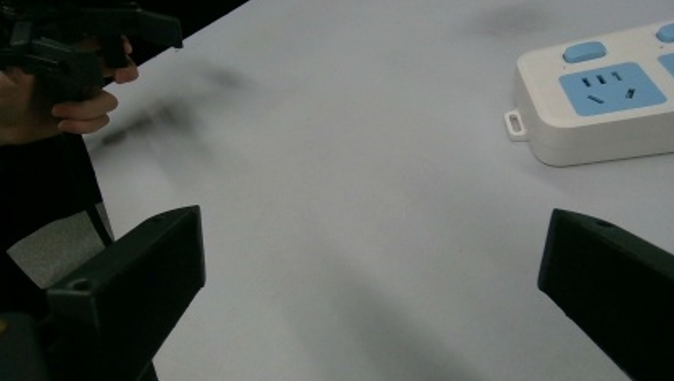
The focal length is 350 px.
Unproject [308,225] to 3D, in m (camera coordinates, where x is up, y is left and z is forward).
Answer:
(-0.021, 0.017, 0.212)

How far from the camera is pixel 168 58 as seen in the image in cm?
48.8

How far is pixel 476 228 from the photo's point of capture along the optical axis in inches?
6.87

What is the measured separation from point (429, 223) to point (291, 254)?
79 millimetres

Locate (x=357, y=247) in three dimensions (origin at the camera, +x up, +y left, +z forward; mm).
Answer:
(-31, -11, 190)

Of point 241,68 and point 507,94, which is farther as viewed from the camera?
point 241,68

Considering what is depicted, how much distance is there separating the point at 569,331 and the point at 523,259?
34 millimetres

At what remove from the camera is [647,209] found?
0.154 m

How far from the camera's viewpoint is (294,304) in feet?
0.593

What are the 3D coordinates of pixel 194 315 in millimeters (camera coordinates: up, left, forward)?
(-70, 80, 196)

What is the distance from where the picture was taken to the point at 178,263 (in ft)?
0.258

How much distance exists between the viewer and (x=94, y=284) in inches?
2.26

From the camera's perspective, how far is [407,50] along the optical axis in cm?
30.0

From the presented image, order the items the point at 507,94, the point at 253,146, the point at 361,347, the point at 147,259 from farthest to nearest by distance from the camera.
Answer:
1. the point at 253,146
2. the point at 507,94
3. the point at 361,347
4. the point at 147,259

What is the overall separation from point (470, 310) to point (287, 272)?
96 mm

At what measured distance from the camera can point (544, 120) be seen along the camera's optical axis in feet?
0.553

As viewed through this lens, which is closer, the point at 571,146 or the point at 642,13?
the point at 571,146

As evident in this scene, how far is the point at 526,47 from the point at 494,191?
0.440ft

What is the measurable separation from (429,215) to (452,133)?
0.064 meters

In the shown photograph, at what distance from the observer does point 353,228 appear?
19.9 cm

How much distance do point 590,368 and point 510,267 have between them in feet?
0.149

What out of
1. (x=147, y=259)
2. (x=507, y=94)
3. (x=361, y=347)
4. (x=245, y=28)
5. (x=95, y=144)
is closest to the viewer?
(x=147, y=259)

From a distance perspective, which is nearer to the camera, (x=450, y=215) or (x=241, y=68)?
(x=450, y=215)
